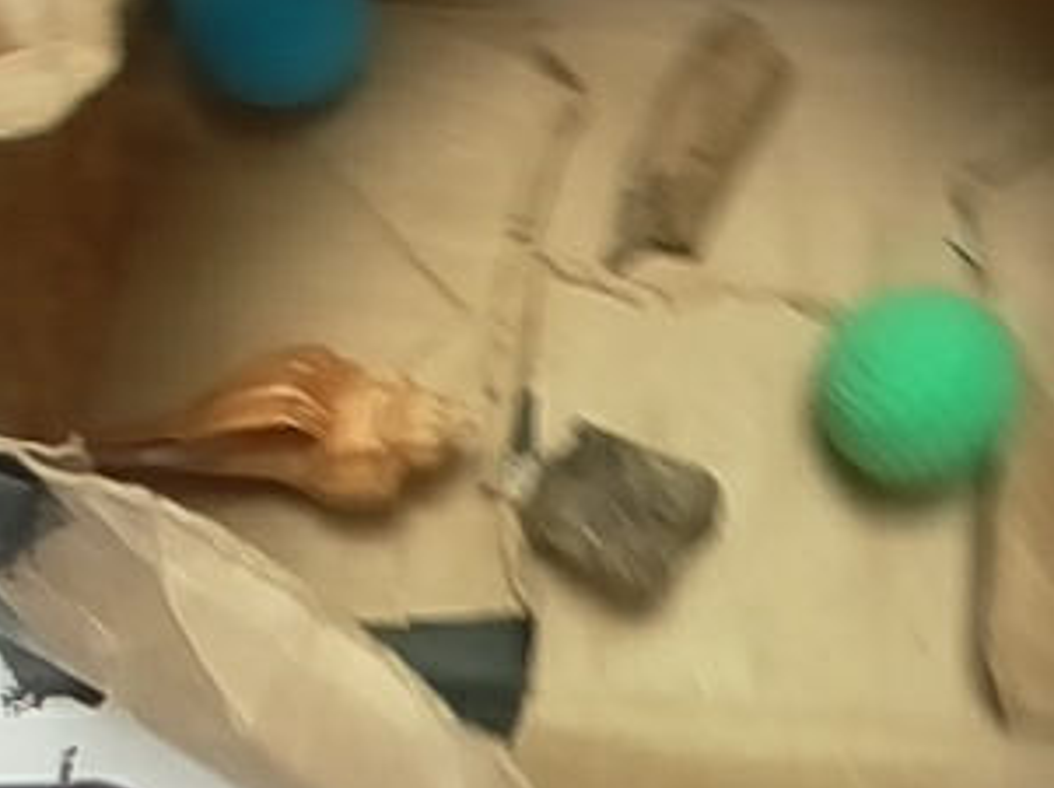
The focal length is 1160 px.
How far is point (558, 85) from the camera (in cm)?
26.4
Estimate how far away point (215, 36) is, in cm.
23.2
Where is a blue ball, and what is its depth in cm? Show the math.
Location: (267, 8)
Opposite edges: (162, 7), (369, 7)
Apparent size = 369 − 162 = 207 px
Actual size ≈ 4.3 cm
Distance from the camera = focal length × actual size / apparent size = 1160 × 4.3 / 207 = 24.1 cm
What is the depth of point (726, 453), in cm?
24.7
